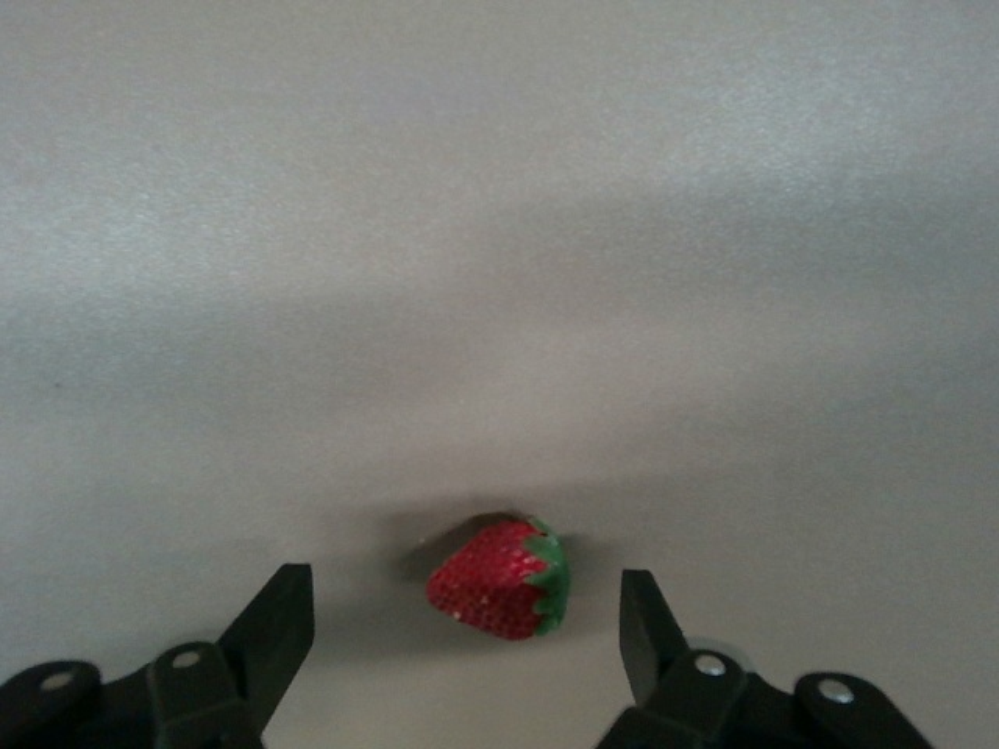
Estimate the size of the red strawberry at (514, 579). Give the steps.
Actual size ~ 3.1 cm
Endpoints: (470, 624), (556, 538)
Apparent size = sqrt((556 - 470)**2 + (624 - 538)**2) = 122 px
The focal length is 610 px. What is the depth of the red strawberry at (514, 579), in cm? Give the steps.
Depth = focal length * actual size / apparent size = 610 * 3.1 / 122 = 15.5 cm
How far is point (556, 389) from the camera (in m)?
0.16
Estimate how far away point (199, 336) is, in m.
0.16
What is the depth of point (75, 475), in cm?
16.4
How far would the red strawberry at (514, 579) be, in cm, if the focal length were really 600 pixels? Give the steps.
Depth = focal length * actual size / apparent size = 600 * 3.1 / 122 = 15.2 cm
